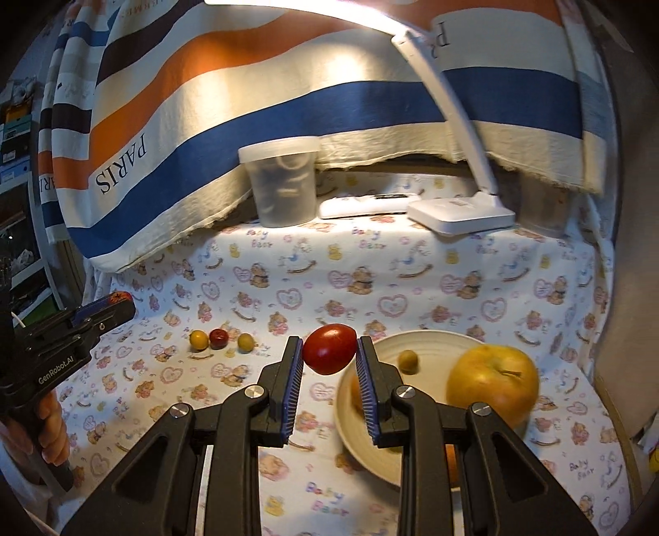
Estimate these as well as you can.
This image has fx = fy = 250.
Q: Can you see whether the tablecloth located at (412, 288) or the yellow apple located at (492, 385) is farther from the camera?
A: tablecloth
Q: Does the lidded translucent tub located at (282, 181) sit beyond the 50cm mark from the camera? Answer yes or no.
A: no
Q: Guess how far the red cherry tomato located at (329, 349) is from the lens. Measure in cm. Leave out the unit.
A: 11.1
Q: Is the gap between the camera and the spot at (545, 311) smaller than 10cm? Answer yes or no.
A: no
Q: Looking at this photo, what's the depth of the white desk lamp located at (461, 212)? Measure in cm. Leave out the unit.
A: 24.1
